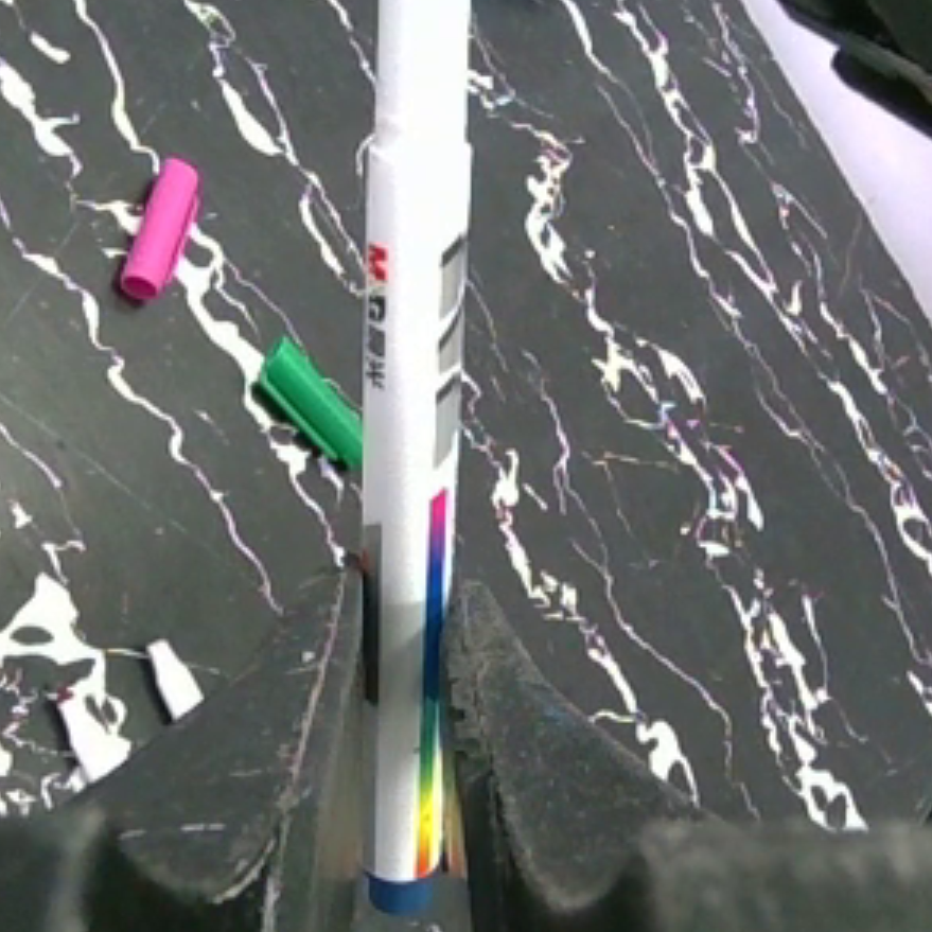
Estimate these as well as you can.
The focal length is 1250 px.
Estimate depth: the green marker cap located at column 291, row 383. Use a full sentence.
The z-distance from the camera to the green marker cap located at column 291, row 383 is 0.349 m.

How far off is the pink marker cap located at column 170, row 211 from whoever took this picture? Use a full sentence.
Along the camera's viewing axis, the pink marker cap located at column 170, row 211 is 0.340 m out.

